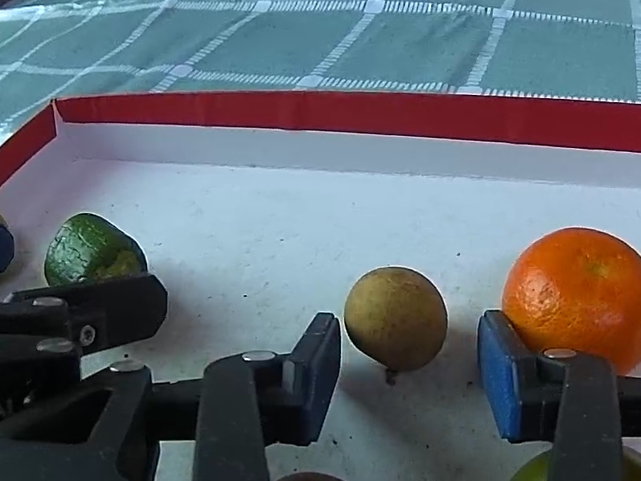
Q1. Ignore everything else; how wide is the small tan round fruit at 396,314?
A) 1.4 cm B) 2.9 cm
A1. B) 2.9 cm

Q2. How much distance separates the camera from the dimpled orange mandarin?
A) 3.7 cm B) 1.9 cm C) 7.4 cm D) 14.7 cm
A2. D) 14.7 cm

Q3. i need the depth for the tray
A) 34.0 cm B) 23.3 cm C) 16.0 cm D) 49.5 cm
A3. B) 23.3 cm

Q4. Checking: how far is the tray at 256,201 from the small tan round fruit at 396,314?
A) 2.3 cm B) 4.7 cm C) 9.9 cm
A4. C) 9.9 cm

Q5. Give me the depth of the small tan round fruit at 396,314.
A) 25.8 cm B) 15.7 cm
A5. B) 15.7 cm

